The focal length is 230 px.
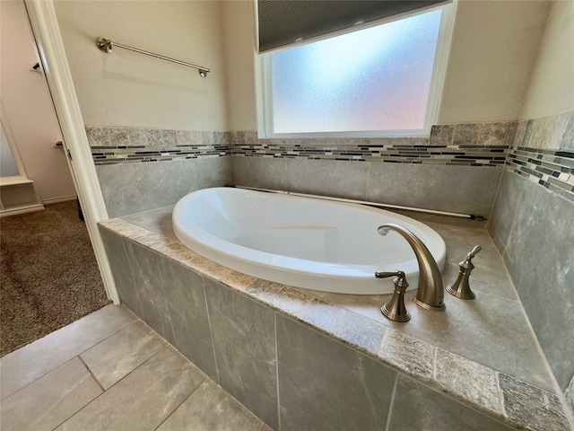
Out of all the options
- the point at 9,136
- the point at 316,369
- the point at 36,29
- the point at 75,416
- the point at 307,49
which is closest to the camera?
the point at 316,369

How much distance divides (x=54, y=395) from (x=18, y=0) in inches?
169

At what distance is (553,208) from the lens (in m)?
0.61

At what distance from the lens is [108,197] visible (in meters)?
1.35

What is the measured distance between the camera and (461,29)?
105 cm

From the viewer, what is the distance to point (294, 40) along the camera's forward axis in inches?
59.5

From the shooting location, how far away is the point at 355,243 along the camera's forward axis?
1361 mm

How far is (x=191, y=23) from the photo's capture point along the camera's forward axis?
157cm

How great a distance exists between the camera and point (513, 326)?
591 mm

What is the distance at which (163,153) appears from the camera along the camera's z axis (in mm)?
1585

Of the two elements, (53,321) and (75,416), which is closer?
(75,416)

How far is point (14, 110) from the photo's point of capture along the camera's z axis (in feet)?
9.46

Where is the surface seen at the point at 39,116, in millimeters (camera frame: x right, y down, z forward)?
(-3357, -1341, 3066)

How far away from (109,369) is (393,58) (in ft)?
7.06

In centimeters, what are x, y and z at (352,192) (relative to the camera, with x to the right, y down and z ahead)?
(44, -15, 153)

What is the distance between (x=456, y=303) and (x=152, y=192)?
175 cm

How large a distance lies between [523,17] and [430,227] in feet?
3.07

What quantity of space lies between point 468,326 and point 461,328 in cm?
2

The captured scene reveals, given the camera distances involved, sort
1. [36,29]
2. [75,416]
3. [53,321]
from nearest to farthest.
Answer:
1. [75,416]
2. [36,29]
3. [53,321]

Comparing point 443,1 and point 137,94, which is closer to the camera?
point 443,1

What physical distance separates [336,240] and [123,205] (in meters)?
1.36

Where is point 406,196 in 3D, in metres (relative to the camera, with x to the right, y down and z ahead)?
(0.72, -0.12, 1.36)

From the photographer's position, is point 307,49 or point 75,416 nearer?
point 75,416
